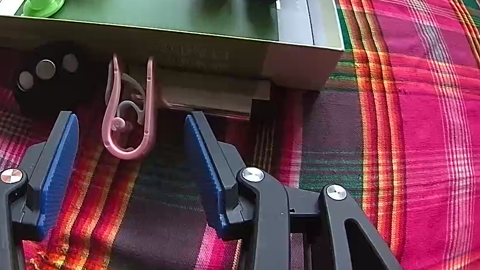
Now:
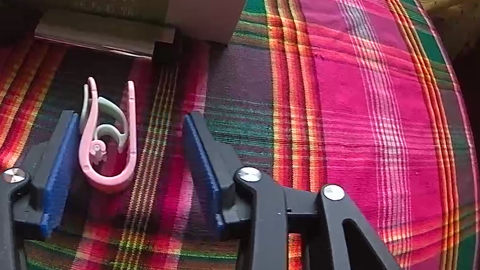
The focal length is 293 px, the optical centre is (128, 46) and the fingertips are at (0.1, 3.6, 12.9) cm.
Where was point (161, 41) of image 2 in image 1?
[257, 98]
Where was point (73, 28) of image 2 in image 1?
[160, 86]
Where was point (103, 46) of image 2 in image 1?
[197, 108]
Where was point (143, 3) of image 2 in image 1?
[237, 60]
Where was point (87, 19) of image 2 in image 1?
[174, 75]
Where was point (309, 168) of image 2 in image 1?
[391, 213]
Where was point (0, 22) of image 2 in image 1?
[79, 80]
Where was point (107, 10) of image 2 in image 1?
[196, 66]
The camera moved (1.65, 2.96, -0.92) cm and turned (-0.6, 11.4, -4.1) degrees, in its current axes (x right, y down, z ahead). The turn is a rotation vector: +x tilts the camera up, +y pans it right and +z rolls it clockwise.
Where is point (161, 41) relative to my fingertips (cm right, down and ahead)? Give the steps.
Same point in image 1: (257, 98)
Lens distortion: too large to triangulate
Depth ~ 14.7 cm
Right of the camera = (x - centre x) * depth / focal length = (161 - 128) * 14.7 / 293 = 1.7 cm
Down from the camera = (y - centre y) * depth / focal length = (41 - 46) * 14.7 / 293 = -0.3 cm
From the fingertips = (right, down, depth) - fingertips = (1.7, -0.3, 14.7) - (0.1, 3.6, 12.9) = (1.6, -3.9, 1.8) cm
Would the fingertips close on that exact spot? no
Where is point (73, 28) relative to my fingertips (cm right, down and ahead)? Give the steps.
Same point in image 1: (160, 86)
Lens distortion: small
With the camera's turn undone = (160, 86) rotated by (0.6, -11.4, 4.1) degrees = (99, 83)
Parallax in y = 83 - 28 = 55 px
Pixels from centre = 83 - 46 = 37 px
Depth = (focal length * move down - pixels from centre * move ahead) / parallax = (293 * 2.96 - 37 * (-0.92)) / 55 = (867.28 - (-34.04)) / 55 = 901.32 / 55 = 16.4 cm
Right of the camera = (x - centre x) * depth / focal length = (73 - 128) * 16.4 / 293 = -3.1 cm
Down from the camera = (y - centre y) * depth / focal length = (28 - 46) * 16.4 / 293 = -1.0 cm
From the fingertips = (right, down, depth) - fingertips = (-3.1, -1.0, 16.4) - (0.1, 3.6, 12.9) = (-3.2, -4.6, 3.5) cm
Would the fingertips close on that exact spot? no
